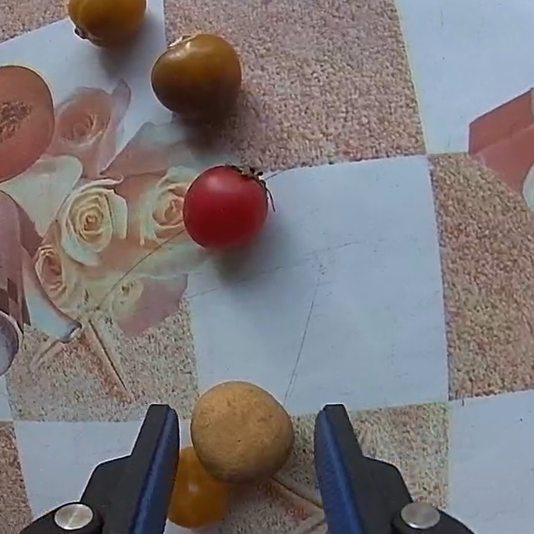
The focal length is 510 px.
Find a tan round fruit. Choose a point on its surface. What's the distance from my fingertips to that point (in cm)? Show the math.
Where the fingertips would meet: at (248, 433), depth ≈ 12.9 cm
Tan round fruit: at (240, 424), depth ≈ 11.3 cm
Forward = object depth − fingertip depth = 11.3 − 12.9 = -1.6 cm
Right of the fingertips ≈ -0.2 cm
Down from the fingertips ≈ -0.7 cm
Total distance = √(forward² + right² + down²) = √((-1.6)² + (-0.2)² + (-0.7)²) = 1.8 cm
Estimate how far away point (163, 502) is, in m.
0.09
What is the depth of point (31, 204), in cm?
14.1
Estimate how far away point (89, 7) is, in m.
0.12
